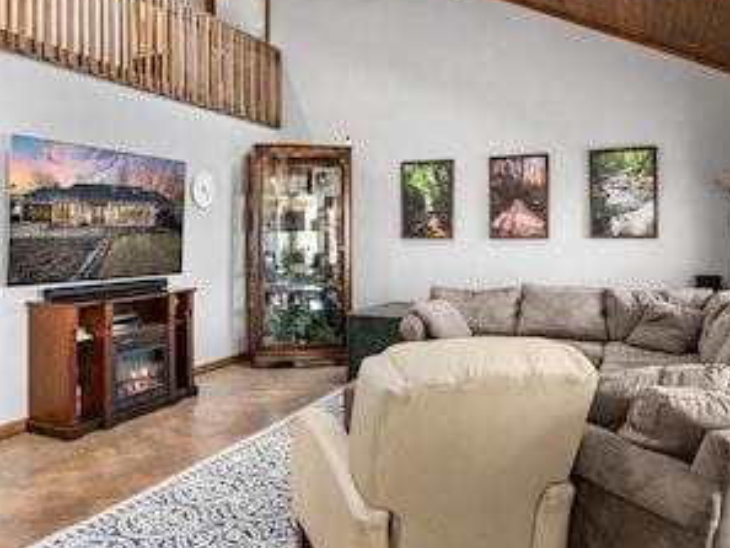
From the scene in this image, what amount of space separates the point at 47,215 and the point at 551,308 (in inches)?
161

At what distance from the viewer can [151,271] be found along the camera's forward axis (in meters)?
5.57

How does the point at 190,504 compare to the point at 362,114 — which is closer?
the point at 190,504

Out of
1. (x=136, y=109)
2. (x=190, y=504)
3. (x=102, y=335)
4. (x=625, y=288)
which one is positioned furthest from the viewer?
(x=625, y=288)

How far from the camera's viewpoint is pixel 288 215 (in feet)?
22.7

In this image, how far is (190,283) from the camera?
20.4ft

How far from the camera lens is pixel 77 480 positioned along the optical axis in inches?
142

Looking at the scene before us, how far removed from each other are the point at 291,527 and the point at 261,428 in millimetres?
1594

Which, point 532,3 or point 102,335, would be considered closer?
point 102,335

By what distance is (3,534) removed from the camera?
9.64 ft

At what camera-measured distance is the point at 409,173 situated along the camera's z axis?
7047mm

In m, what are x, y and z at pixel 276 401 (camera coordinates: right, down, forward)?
(-0.73, 1.01, 5.39)

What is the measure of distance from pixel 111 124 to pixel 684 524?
4675 mm

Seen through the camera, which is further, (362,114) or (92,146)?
(362,114)

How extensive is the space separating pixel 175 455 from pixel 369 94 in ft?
14.5

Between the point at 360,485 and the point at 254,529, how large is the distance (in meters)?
1.19

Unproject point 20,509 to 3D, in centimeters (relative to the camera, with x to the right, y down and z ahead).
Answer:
(-170, 115, 321)

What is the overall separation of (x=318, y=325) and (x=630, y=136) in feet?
11.5

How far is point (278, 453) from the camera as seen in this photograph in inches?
162

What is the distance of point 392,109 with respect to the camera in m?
7.06

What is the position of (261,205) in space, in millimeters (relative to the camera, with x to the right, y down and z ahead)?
(-1072, -704, 6721)

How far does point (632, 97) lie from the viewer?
644 cm

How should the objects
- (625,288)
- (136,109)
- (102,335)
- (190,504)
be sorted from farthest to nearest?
(625,288)
(136,109)
(102,335)
(190,504)
